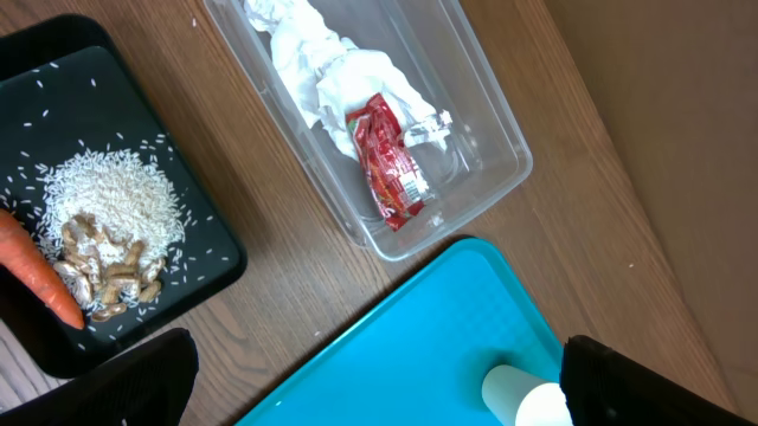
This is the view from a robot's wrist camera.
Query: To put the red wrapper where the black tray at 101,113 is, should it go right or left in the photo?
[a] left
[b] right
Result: [a]
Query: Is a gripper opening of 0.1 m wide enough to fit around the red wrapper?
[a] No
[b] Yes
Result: [b]
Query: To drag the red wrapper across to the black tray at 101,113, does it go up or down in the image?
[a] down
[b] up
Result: [b]
